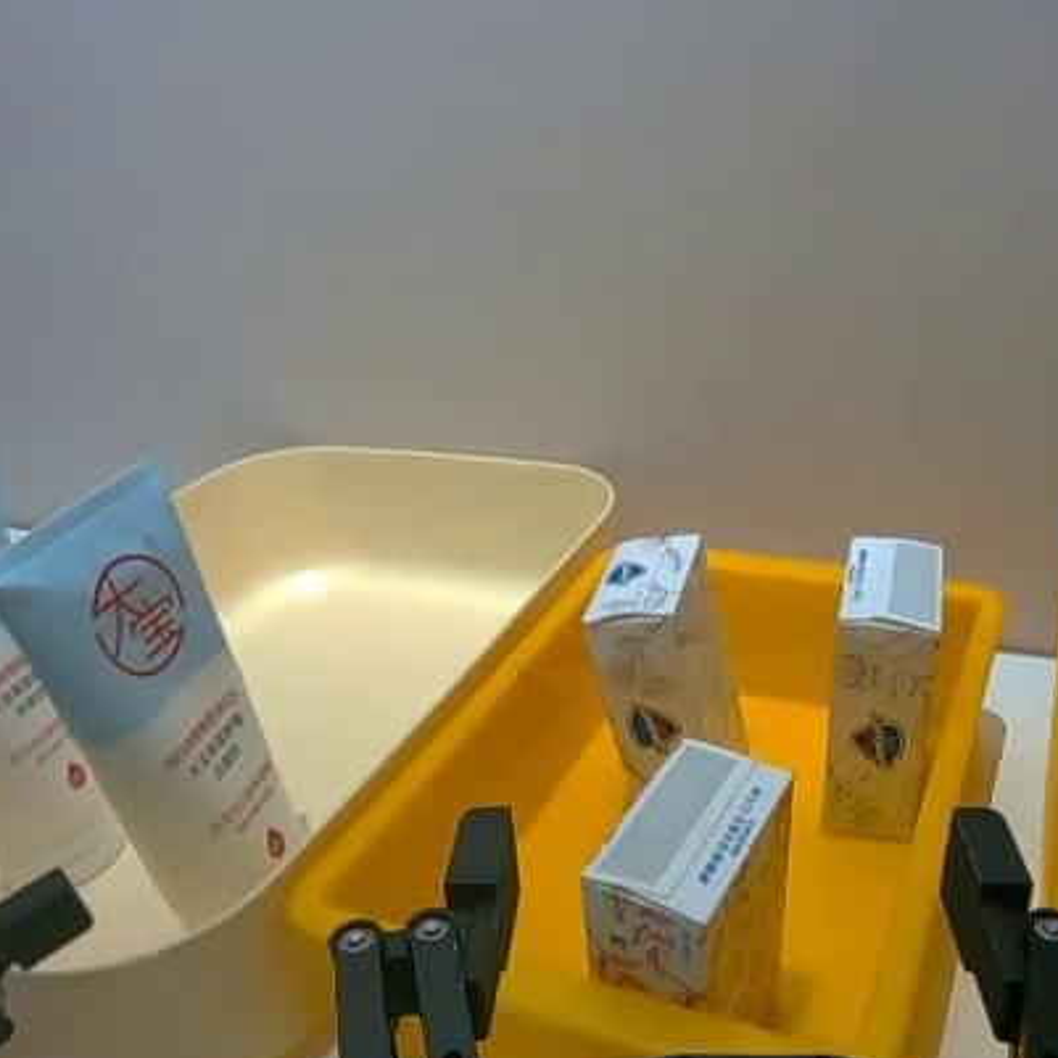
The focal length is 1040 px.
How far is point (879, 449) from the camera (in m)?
0.484
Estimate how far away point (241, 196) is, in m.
0.535
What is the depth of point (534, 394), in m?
0.534
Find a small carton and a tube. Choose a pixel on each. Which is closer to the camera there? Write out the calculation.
Small carton: pixel (684, 890), depth: about 25.3 cm
Tube: pixel (104, 600), depth: about 30.2 cm
Depths: 25.3 < 30.2
Answer: small carton
